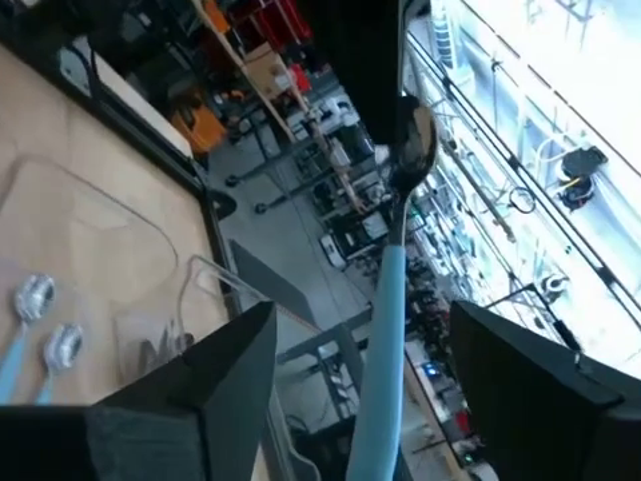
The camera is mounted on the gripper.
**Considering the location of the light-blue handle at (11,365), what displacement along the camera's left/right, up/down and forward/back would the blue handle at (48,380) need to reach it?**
0.016 metres left, 0.017 metres up, 0.019 metres back.

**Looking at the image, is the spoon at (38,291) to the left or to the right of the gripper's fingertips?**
Left.

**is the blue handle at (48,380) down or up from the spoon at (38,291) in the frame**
Down.

